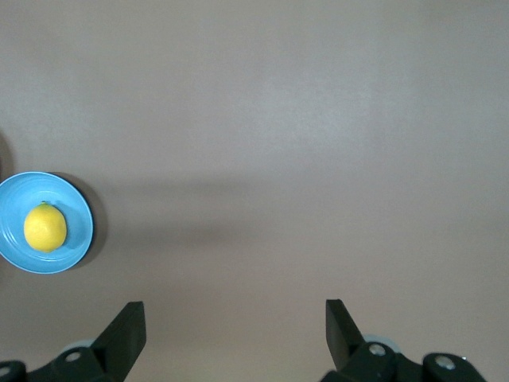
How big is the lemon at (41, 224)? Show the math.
True size ≈ 8.1 cm
Opposite edges: (32, 209), (57, 247)
Apparent size = √((57 - 32)² + (247 - 209)²) = 45 px
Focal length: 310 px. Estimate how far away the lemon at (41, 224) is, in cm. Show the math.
Distance from the camera = focal length × true size / apparent size = 310 × 8.1 / 45 = 55.8 cm
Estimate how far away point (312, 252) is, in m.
0.604
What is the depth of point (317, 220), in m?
0.595
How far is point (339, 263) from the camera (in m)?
0.607
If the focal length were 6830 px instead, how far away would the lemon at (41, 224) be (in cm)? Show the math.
Distance from the camera = focal length × true size / apparent size = 6830 × 8.1 / 45 = 1229.4 cm
